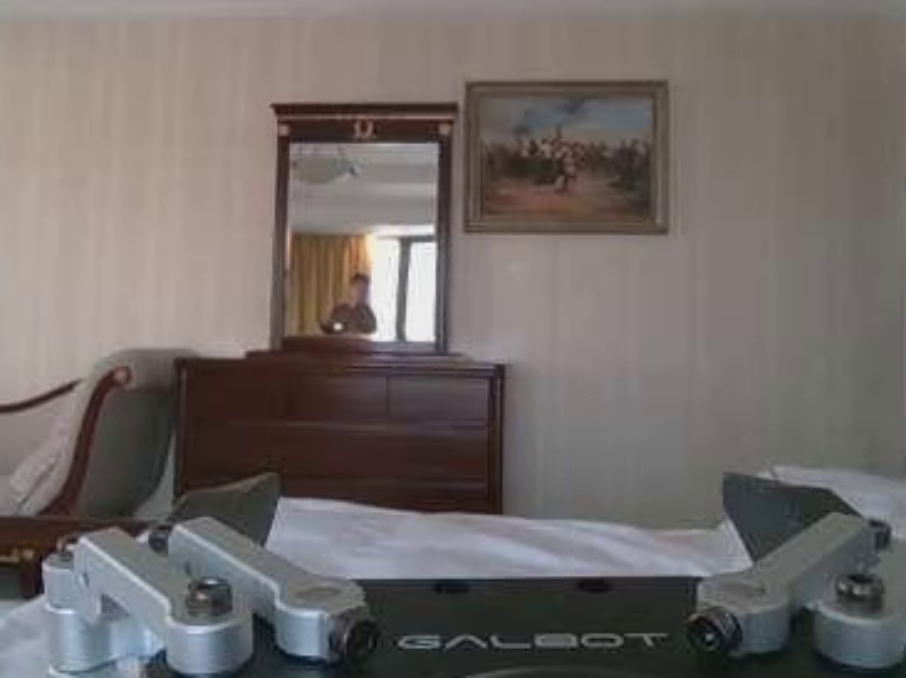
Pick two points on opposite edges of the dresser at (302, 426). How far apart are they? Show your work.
Real span ≈ 112.0 cm
Opposite edges: (176, 421), (500, 436)
Span in the image = √((500 − 176)² + (436 − 421)²) = 324 px
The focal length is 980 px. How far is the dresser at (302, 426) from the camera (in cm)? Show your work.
Distance = focal length × real span / span in the image = 980 × 112.0 / 324 = 338.8 cm
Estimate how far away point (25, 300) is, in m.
3.913
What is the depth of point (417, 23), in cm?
388.9
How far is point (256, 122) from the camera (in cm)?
390.8
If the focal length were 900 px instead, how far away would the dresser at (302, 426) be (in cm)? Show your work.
Distance = focal length × real span / span in the image = 900 × 112.0 / 324 = 311.1 cm
